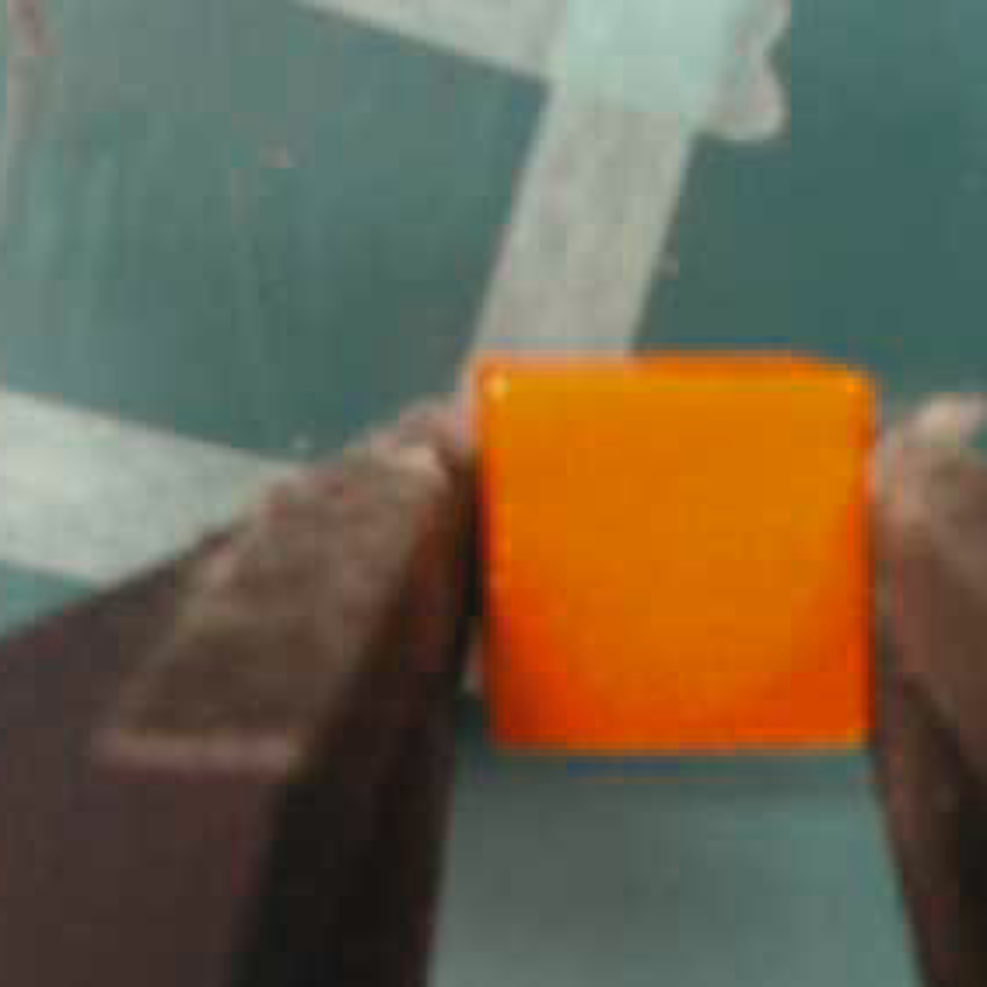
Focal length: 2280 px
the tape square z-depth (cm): 16
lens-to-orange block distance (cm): 15
